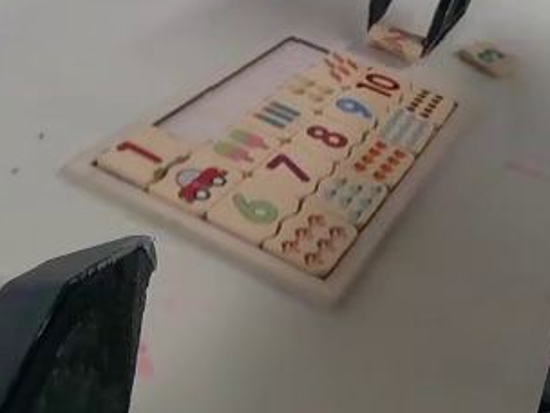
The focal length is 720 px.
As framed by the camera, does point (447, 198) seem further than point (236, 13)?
No

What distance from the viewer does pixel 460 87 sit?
433 mm

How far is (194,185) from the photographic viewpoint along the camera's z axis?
30.8 centimetres

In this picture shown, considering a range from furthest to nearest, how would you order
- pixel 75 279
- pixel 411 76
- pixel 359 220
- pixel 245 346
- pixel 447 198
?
pixel 411 76 → pixel 447 198 → pixel 359 220 → pixel 245 346 → pixel 75 279

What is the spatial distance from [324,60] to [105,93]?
134 mm

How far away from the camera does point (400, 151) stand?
0.356 meters

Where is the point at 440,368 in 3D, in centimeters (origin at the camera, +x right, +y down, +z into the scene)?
(6.0, 5.8, 25.5)

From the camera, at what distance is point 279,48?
431 millimetres

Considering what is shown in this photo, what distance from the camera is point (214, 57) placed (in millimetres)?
407

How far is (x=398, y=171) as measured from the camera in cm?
34.3

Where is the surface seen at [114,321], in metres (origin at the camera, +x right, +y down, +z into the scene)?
(-0.019, 0.014, 0.088)

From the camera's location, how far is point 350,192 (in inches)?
12.66

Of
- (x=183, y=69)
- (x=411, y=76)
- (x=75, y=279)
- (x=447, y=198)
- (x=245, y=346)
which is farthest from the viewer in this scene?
(x=411, y=76)

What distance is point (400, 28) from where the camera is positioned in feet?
1.611

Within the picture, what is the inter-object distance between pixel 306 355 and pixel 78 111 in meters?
0.169

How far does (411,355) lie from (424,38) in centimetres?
27.9

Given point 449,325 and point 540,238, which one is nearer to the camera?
point 449,325

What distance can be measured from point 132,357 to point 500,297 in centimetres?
22.2

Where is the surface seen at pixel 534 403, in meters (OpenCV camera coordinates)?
(0.092, 0.070, 0.249)

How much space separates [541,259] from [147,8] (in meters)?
0.277

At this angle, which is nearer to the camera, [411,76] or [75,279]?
[75,279]

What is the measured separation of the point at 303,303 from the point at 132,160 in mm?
102

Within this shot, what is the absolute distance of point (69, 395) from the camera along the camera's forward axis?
7.4 cm
